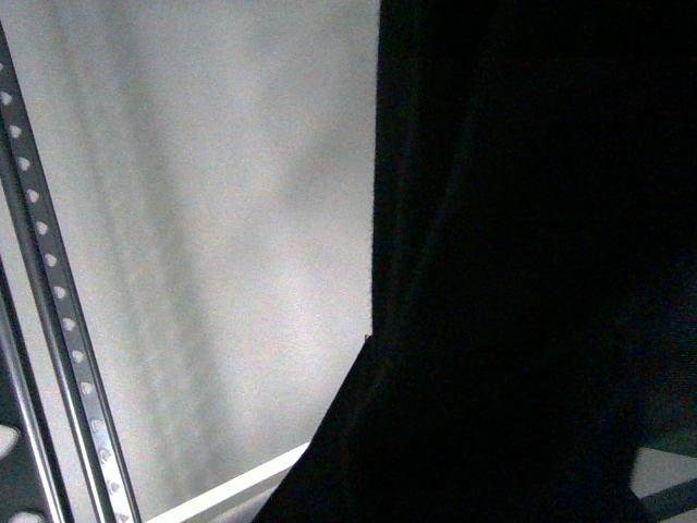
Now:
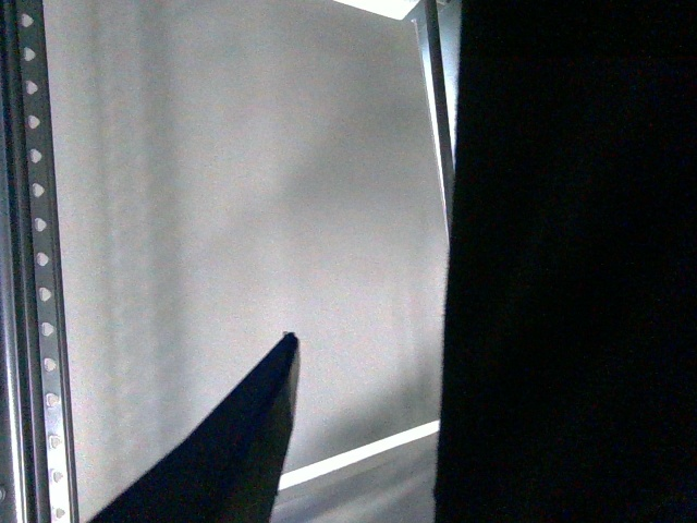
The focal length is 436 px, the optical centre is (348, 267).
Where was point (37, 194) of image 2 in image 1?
[33, 200]
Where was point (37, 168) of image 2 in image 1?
[27, 175]
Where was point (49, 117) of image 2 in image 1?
[30, 124]
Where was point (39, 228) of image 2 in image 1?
[41, 231]
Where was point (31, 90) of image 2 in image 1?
[7, 101]
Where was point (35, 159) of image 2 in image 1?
[24, 166]
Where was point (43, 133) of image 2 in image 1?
[25, 139]
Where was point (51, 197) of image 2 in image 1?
[47, 202]
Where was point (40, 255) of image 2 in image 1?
[47, 257]
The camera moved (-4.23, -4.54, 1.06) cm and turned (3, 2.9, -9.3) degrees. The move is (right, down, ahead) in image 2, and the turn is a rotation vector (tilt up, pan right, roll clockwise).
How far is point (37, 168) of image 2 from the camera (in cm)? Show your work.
In image 1: (27, 175)
Lens distortion: small
Corrected for the turn = (27, 175) rotated by (-3, -2.9, 9.3) degrees = (14, 142)
Parallax in y = 142 - 168 = -26 px
Pixels from centre = 142 - 267 = -125 px
Depth = (focal length * move down - pixels from centre * move ahead) / parallax = (436 * (-4.54) - (-125) * 1.06) / (-26) = (-1979.44 - (-132.5)) / (-26) = -1846.94 / (-26) = 71.0 cm
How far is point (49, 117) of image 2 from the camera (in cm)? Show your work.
In image 1: (30, 124)
Lens distortion: small
Corrected for the turn = (30, 124) rotated by (-3, -2.9, 9.3) degrees = (28, 92)
Parallax in y = 92 - 117 = -25 px
Pixels from centre = 92 - 267 = -175 px
Depth = (focal length * move down - pixels from centre * move ahead) / parallax = (436 * (-4.54) - (-175) * 1.06) / (-25) = (-1979.44 - (-185.5)) / (-25) = -1793.94 / (-25) = 71.8 cm
